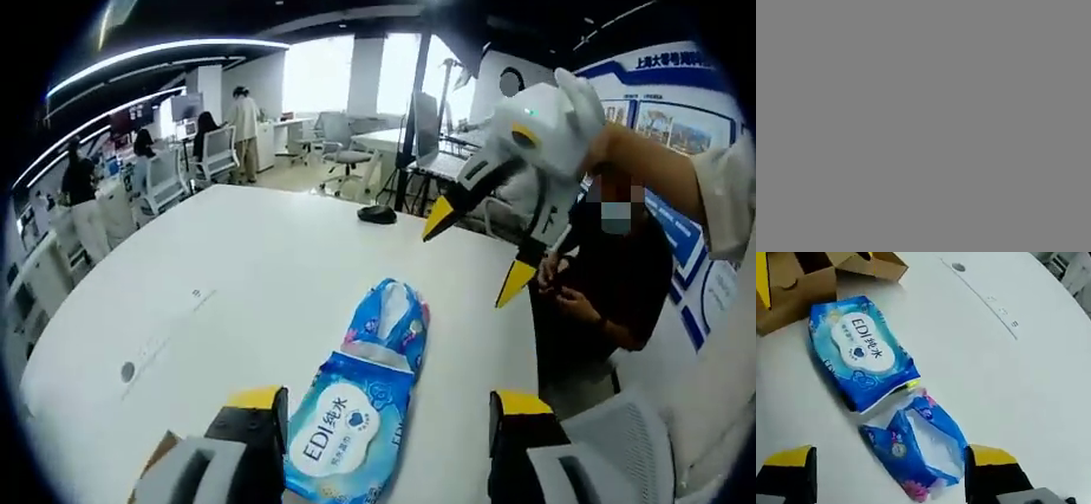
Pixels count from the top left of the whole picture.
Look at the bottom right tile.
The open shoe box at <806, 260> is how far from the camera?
349 mm
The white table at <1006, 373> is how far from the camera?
384 mm
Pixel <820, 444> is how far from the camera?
241 mm
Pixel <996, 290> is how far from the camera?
498 mm
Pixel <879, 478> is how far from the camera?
249 mm
